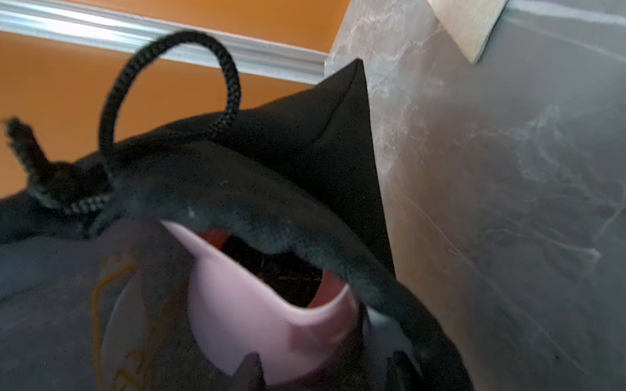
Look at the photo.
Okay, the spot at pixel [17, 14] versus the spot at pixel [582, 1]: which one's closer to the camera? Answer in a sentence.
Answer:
The spot at pixel [582, 1] sits closer.
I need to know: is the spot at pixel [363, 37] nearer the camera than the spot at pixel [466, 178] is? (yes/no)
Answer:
No.
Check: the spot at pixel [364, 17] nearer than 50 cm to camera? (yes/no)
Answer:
Yes.
